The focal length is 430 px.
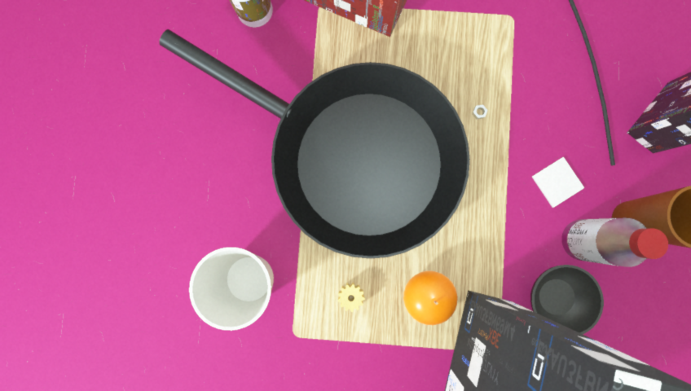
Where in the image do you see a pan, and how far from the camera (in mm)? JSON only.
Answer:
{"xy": [358, 153], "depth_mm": 561}

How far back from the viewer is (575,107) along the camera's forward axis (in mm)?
565

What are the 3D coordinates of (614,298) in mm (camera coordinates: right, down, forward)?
(343, 131, 546)

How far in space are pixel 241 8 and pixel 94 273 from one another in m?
0.389

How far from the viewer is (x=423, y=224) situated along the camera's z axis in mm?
535

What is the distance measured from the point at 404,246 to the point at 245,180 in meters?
0.223

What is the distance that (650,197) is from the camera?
19.28 inches

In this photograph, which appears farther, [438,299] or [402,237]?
[402,237]

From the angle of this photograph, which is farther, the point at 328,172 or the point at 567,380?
the point at 328,172

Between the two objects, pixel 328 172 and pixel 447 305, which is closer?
pixel 447 305

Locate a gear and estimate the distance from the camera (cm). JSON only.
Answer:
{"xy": [350, 301], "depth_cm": 52.7}

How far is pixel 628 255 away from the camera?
1.452ft

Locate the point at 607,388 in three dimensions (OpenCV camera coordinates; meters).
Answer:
(0.149, 0.109, 0.244)

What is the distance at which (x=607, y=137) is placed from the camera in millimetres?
558

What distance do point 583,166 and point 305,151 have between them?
0.362 metres

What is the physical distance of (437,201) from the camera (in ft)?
1.779

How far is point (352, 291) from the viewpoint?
0.528 m

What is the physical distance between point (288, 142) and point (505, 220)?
0.971 feet

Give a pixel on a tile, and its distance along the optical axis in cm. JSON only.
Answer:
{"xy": [557, 182], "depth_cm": 55.5}

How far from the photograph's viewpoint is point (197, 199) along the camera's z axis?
564mm

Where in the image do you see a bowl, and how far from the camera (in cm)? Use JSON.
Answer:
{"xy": [568, 297], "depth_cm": 54.3}
